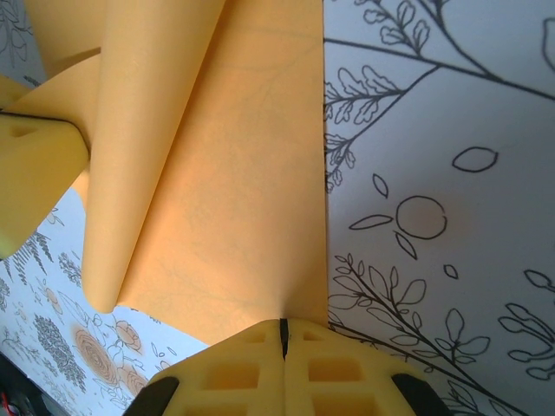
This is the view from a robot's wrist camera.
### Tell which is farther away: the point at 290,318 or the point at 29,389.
The point at 29,389.

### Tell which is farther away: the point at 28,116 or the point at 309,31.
The point at 28,116.

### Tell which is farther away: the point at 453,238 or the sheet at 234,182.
The sheet at 234,182.

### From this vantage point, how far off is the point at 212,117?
8.0 cm.

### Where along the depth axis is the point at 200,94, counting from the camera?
7.9 cm.

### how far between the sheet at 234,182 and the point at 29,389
37.6 cm.

